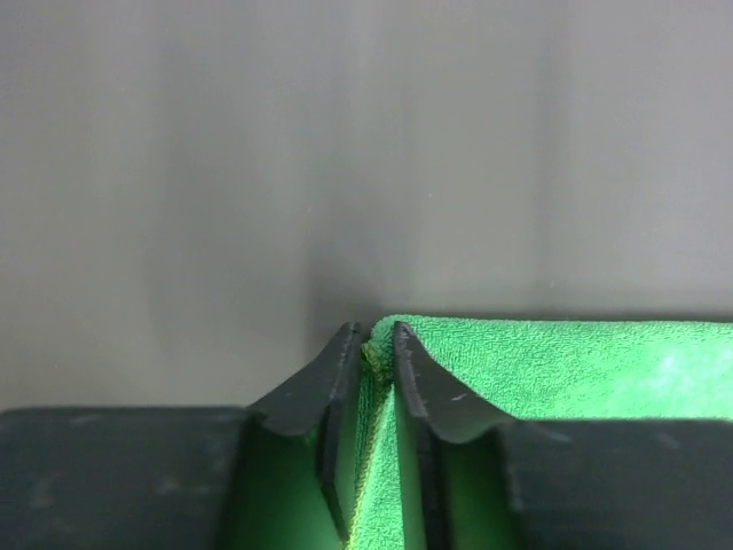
In camera coordinates, point x=698, y=187 has a depth of one hundred eighty-five millimetres.
As for point x=355, y=330 and point x=608, y=320, the farther away is point x=608, y=320.
From point x=608, y=320 to point x=355, y=330 it is one hundred ten millimetres.
